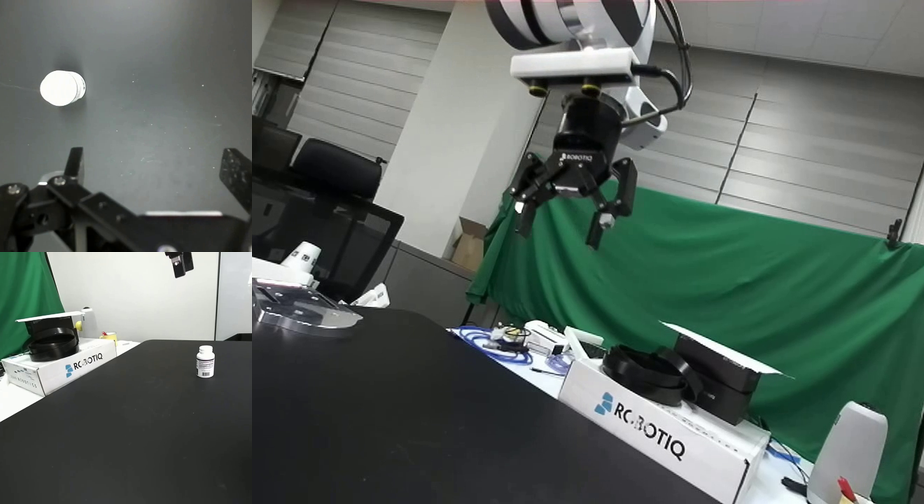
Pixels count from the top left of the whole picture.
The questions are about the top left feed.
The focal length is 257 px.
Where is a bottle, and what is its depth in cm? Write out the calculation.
Location: (59, 87)
Edges: (63, 70), (63, 106)
Span in the image = 106 − 70 = 36 px
Real span ≈ 5.8 cm
Depth = focal length × real span / span in the image = 257 × 5.8 / 36 = 41.4 cm
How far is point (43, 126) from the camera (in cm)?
51.4
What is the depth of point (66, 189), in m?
0.110
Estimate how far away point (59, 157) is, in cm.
52.1
